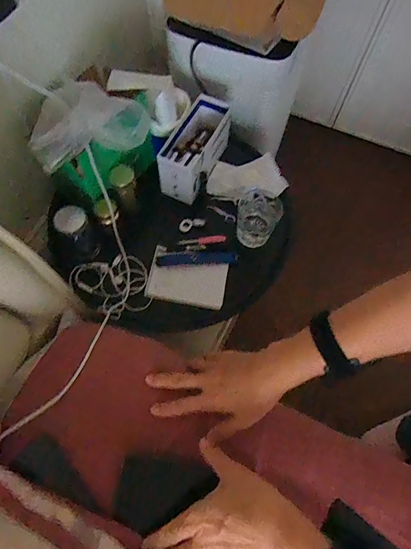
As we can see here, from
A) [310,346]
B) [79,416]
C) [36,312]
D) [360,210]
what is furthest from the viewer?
[360,210]

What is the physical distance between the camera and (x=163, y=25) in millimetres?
796

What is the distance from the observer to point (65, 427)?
44.3cm

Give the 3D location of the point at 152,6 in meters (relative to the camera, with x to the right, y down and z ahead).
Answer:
(-0.128, -0.641, 0.868)

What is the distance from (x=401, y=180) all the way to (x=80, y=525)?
1.692 m

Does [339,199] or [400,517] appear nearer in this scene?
[400,517]

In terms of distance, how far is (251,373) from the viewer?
0.415 m

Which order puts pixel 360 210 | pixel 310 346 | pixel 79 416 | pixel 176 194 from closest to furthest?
pixel 310 346, pixel 79 416, pixel 176 194, pixel 360 210

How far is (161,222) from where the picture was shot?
0.803 meters

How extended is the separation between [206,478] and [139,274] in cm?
39.4

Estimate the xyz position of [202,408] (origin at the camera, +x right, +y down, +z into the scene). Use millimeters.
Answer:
(-4, 163, 438)

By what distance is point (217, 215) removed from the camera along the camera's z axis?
0.781 m

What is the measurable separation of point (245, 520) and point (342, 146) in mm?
1555

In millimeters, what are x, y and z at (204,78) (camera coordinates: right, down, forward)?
(-3, -444, 819)

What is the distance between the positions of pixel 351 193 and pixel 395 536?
157.8 cm

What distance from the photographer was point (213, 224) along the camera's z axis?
2.563 ft

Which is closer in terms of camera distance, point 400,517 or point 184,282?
point 400,517

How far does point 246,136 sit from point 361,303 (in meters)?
0.718

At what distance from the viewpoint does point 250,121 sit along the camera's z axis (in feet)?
3.018

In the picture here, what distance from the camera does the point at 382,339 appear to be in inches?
13.58

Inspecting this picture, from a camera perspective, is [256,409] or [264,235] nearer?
[256,409]

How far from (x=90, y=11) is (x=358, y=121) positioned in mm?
982

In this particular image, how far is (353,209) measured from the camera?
1.813 meters
